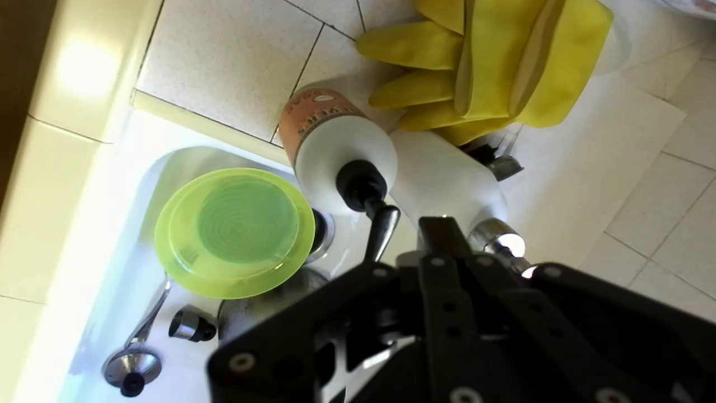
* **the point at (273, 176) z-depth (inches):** 18.9
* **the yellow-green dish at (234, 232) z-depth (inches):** 20.4
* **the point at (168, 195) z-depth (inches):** 19.3
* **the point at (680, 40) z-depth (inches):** 17.5
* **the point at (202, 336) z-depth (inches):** 23.6
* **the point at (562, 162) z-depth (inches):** 18.3
